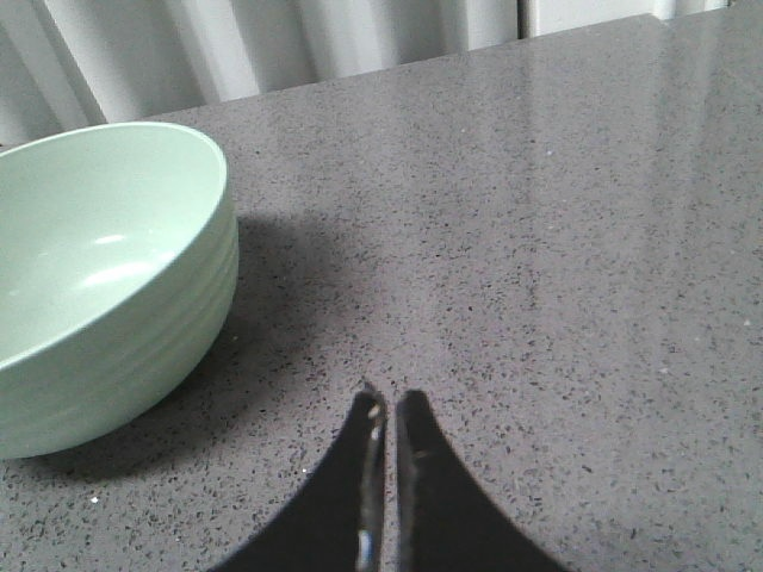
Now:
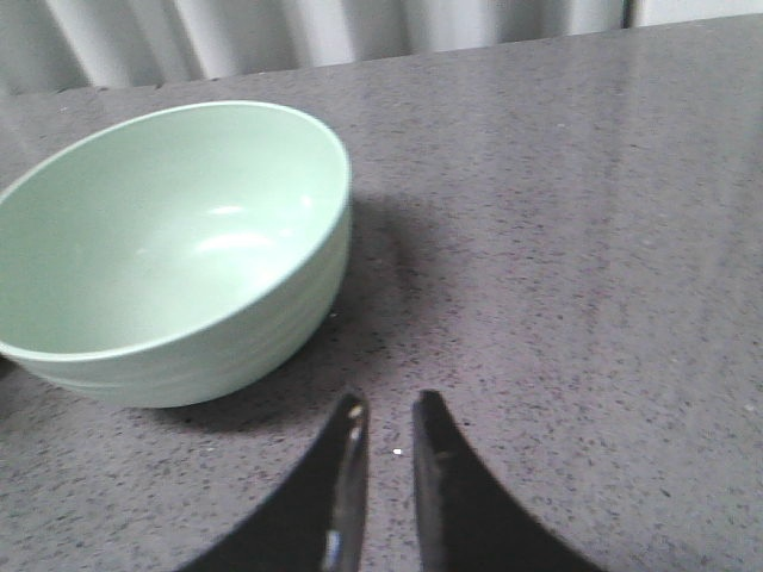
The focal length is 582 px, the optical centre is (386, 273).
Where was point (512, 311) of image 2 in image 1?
[421, 309]
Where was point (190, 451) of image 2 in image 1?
[71, 505]
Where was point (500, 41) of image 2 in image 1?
[401, 62]
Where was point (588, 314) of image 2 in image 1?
[497, 301]
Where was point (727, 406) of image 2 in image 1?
[642, 373]
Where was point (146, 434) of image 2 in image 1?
[21, 494]
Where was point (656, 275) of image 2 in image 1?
[562, 257]
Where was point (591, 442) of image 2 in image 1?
[508, 428]
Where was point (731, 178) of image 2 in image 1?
[627, 159]
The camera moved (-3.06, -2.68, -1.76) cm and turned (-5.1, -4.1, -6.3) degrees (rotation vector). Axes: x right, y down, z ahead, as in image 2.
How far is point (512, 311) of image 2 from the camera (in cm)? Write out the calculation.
Match in image 1: (421, 309)
Lens distortion: small
With the camera's turn undone = (421, 309) rotated by (5.1, 4.1, 6.3) degrees = (462, 263)
Shift in x = 462 - 512 = -50 px
Pixels from centre = 462 - 386 = 76 px
Depth = (focal length · move right - pixels from centre · move ahead) / shift = (582 · (-3.06) - 76 · (-1.76)) / (-50) = (-1780.92 - (-133.76)) / (-50) = -1647.16 / (-50) = 32.9 cm
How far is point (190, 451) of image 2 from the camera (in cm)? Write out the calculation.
Match in image 1: (71, 505)
Lens distortion: small
With the camera's turn undone = (71, 505) rotated by (5.1, 4.1, 6.3) degrees = (112, 409)
Shift in x = 112 - 190 = -78 px
Pixels from centre = 112 - 386 = -274 px
Depth = (focal length · move right - pixels from centre · move ahead) / shift = (582 · (-3.06) - (-274) · (-1.76)) / (-78) = (-1780.92 - 482.24) / (-78) = -2263.16 / (-78) = 29.0 cm
